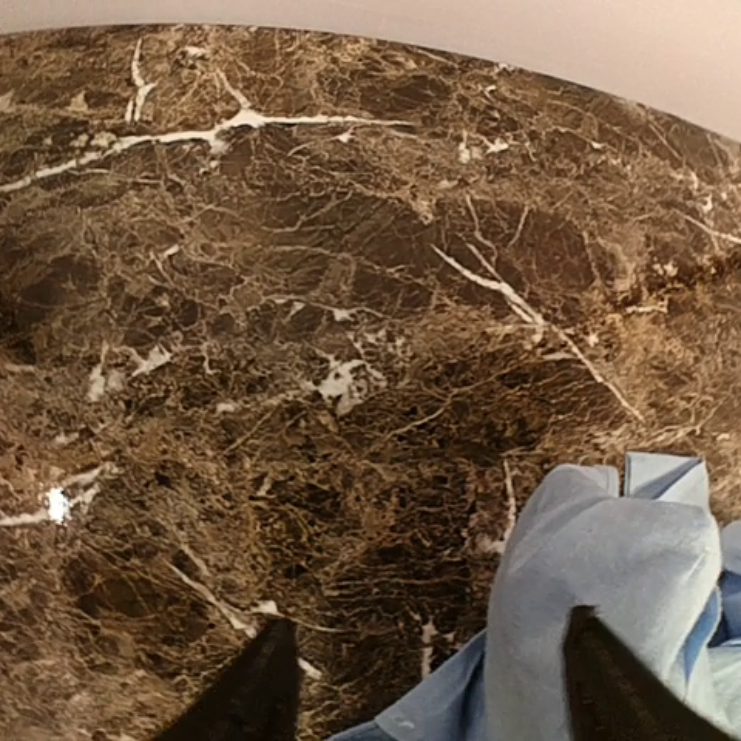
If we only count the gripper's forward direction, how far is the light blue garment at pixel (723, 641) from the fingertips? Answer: About 8.9 centimetres, forward only.
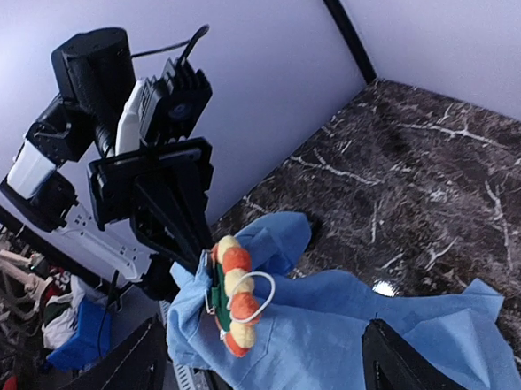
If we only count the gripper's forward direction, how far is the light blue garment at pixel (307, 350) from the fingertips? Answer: About 6.7 centimetres, forward only.
